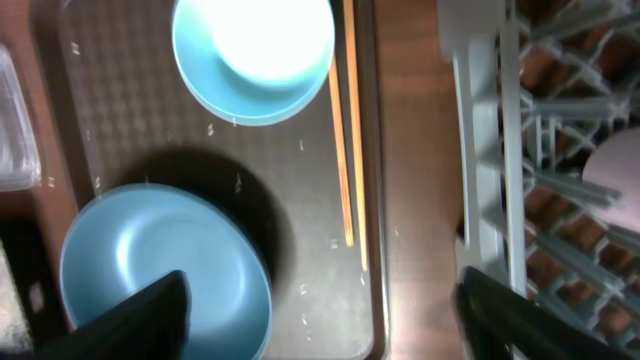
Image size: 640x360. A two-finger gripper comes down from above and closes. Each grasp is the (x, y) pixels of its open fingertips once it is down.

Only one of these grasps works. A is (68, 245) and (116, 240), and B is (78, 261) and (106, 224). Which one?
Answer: A

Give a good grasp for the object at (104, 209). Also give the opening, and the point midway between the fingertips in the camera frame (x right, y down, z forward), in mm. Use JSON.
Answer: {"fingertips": [[134, 175], [154, 218]], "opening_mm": 44, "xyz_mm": [-165, 18, 308]}

